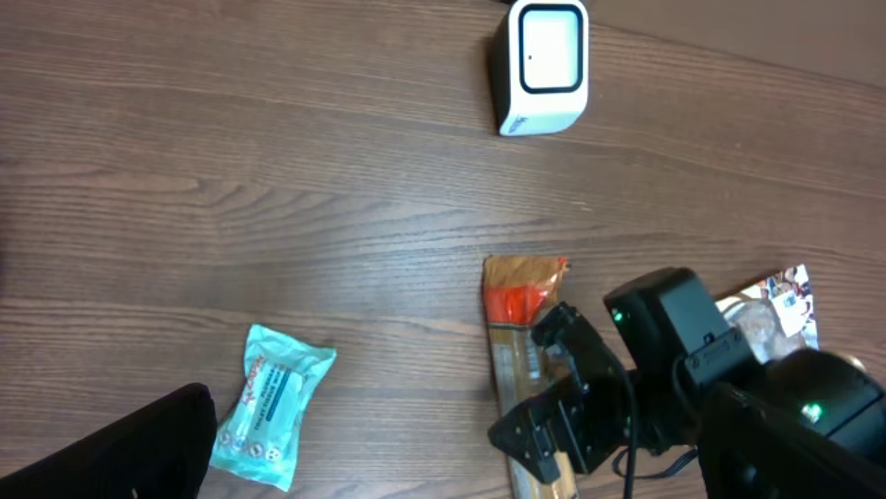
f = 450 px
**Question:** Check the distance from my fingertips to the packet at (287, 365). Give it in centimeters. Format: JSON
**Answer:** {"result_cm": 35.8}

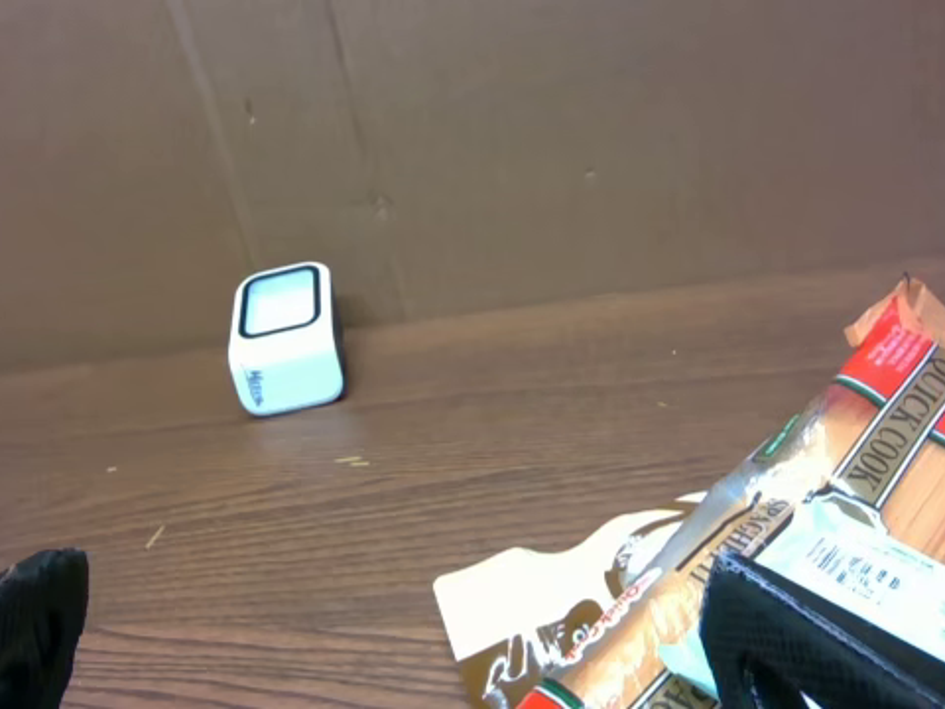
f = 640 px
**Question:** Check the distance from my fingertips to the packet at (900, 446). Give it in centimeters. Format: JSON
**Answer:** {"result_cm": 24.2}

